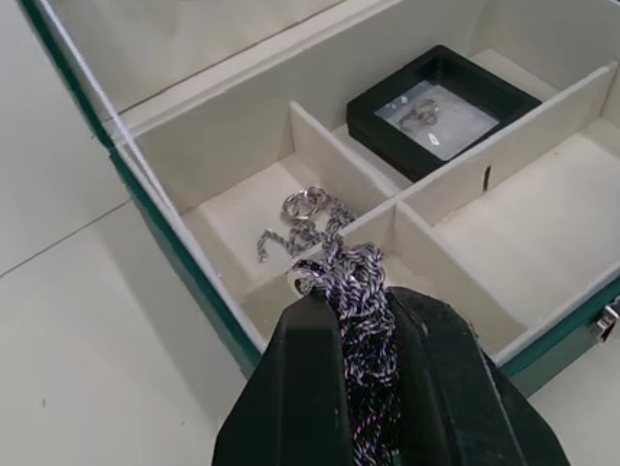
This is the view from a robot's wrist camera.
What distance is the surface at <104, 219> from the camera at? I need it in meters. 0.293 m
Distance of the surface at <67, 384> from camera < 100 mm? No
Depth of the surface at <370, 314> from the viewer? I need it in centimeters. 8.9 cm
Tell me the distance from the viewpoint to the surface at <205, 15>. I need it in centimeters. 24.2 cm
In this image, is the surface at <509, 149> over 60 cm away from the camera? No
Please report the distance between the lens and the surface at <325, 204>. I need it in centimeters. 26.8 cm
